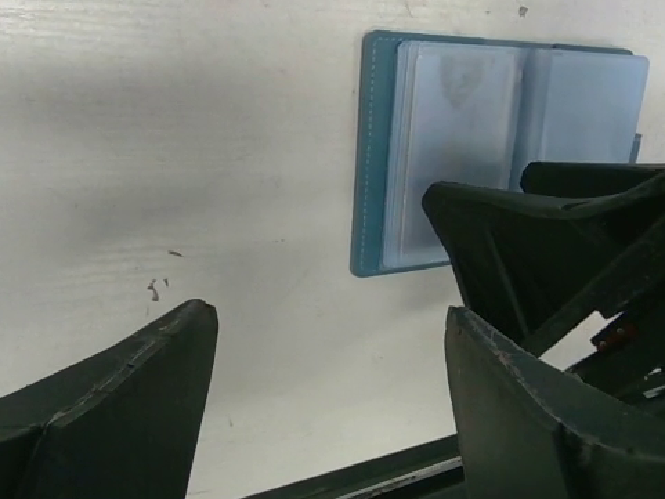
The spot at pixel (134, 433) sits 9.7 cm from the camera.
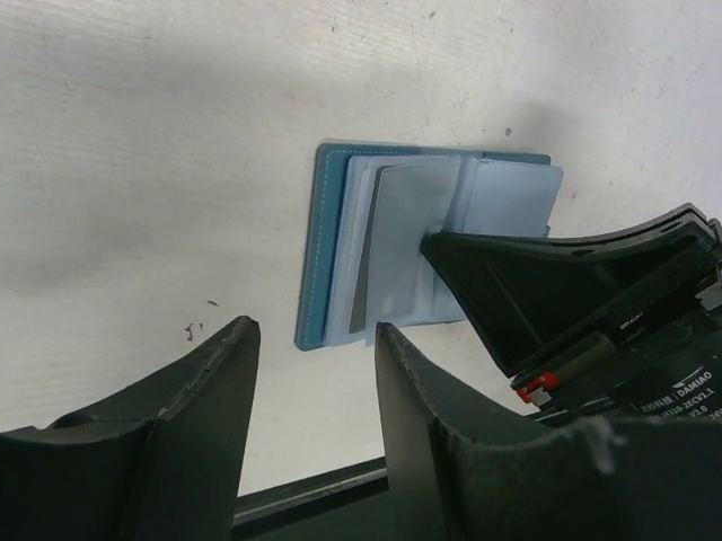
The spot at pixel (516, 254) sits 23.2 cm from the camera.
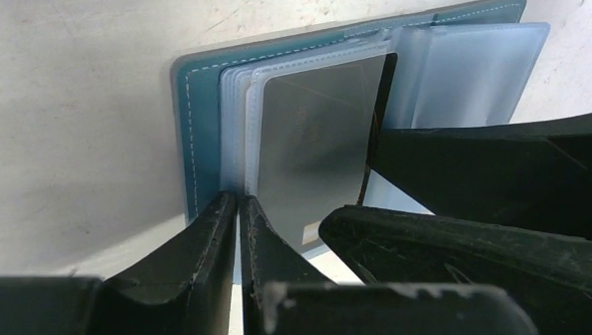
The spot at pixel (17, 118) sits 10.0 cm from the camera.
